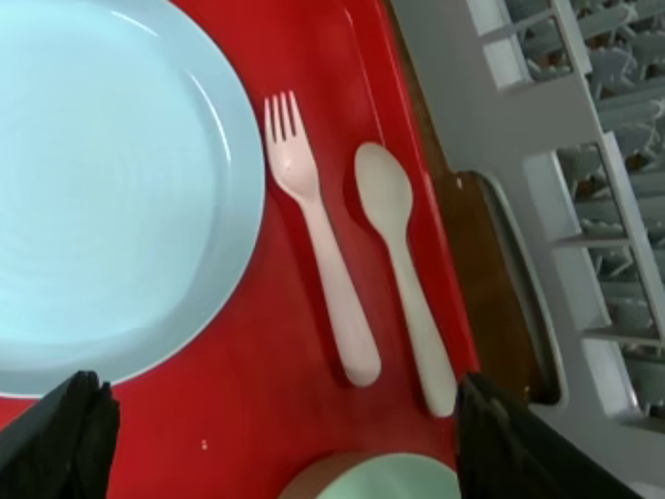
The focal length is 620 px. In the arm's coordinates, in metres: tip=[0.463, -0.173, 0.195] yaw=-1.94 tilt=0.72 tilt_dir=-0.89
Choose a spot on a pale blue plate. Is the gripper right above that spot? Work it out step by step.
Pale blue plate: pixel (27, 151)
Where the gripper would land: (103, 318)
Offset right in the picture: about -0.036 m
Offset up in the picture: about 0.073 m
Picture right, in the arm's axes = (cos(yaw), sin(yaw)) = (cos(-1.94), sin(-1.94)) = (-0.361, -0.933)
Picture up, in the arm's axes = (-sin(yaw), cos(yaw)) = (0.933, -0.361)
Move = offset right * picture right + offset up * picture up = -0.036 * (-0.361, -0.933) + 0.073 * (0.933, -0.361) = (0.081, 0.007) m
Goal = tip + move = (0.463, -0.173) + (0.081, 0.007) = (0.544, -0.166) m
Distance to move = sqrt(0.081^2 + 0.007^2) = 0.081 m
Lined up (within 0.02 m)? 0.081 >= 0.02, so no
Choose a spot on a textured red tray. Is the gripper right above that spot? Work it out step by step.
Textured red tray: pixel (248, 408)
Where the gripper would land: (103, 318)
Offset right in the picture: about 0.072 m
Offset up in the picture: about -0.045 m
Picture right, in the arm's axes = (cos(yaw), sin(yaw)) = (cos(-1.94), sin(-1.94)) = (-0.361, -0.933)
Picture up, in the arm's axes = (-sin(yaw), cos(yaw)) = (0.933, -0.361)
Move = offset right * picture right + offset up * picture up = 0.072 * (-0.361, -0.933) + (-0.045) * (0.933, -0.361) = (-0.068, -0.051) m
Goal = tip + move = (0.463, -0.173) + (-0.068, -0.051) = (0.395, -0.224) m
Distance to move = sqrt((-0.068)^2 + (-0.051)^2) = 0.085 m
Lined up (within 0.02 m)? 0.085 >= 0.02, so no
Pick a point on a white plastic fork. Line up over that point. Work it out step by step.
White plastic fork: pixel (290, 155)
Where the gripper would land: (103, 318)
Offset right in the picture: about 0.090 m
Offset up in the picture: about 0.082 m
Picture right, in the arm's axes = (cos(yaw), sin(yaw)) = (cos(-1.94), sin(-1.94)) = (-0.361, -0.933)
Picture up, in the arm's axes = (-sin(yaw), cos(yaw)) = (0.933, -0.361)
Move = offset right * picture right + offset up * picture up = 0.090 * (-0.361, -0.933) + 0.082 * (0.933, -0.361) = (0.044, -0.114) m
Goal = tip + move = (0.463, -0.173) + (0.044, -0.114) = (0.507, -0.287) m
Distance to move = sqrt(0.044^2 + (-0.114)^2) = 0.122 m
Lined up to begin with (within 0.02 m)? 0.122 >= 0.02, so no
